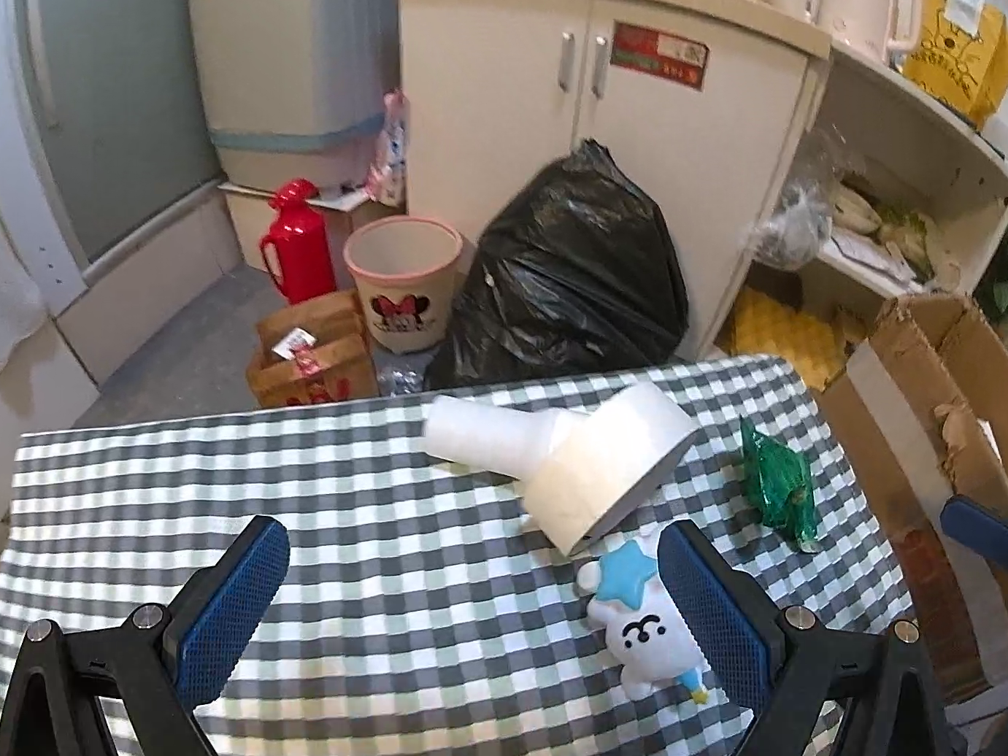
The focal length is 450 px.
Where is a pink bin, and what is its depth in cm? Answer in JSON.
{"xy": [403, 280], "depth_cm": 79.9}
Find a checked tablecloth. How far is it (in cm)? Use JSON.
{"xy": [358, 593], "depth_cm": 18.7}
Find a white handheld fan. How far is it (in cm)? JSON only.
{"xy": [585, 471], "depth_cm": 15.9}
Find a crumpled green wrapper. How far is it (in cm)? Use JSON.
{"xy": [777, 484], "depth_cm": 18.7}
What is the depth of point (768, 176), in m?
0.526
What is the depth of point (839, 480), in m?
0.211
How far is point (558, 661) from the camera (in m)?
0.167
